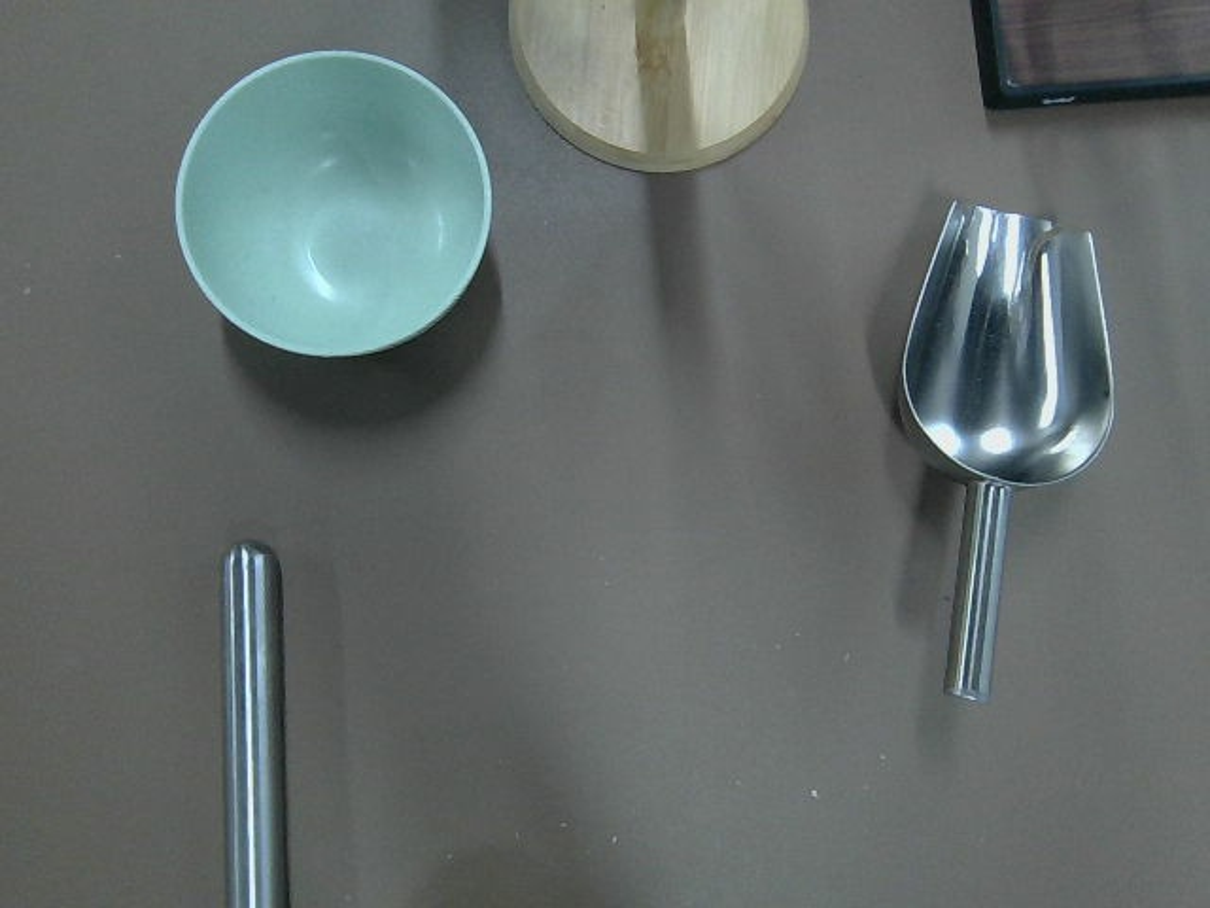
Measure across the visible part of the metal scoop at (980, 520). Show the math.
Real size ≈ 23.3 cm
Edge pixels: (947, 690), (1041, 219)
Size in pixels = sqrt((1041 - 947)^2 + (690 - 219)^2) = 480 px
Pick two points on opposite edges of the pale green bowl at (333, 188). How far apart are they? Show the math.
Real size ≈ 13.3 cm
Edge pixels: (176, 203), (490, 203)
Size in pixels = 490 - 176 = 314 px
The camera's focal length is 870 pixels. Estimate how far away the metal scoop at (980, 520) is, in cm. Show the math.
Depth = focal length * real size / size in pixels = 870 * 23.3 / 480 = 42.2 cm
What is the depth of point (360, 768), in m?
0.41
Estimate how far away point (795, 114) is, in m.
0.44
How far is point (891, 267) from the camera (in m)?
0.44
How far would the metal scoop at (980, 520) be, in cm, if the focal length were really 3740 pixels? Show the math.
Depth = focal length * real size / size in pixels = 3740 * 23.3 / 480 = 181.5 cm
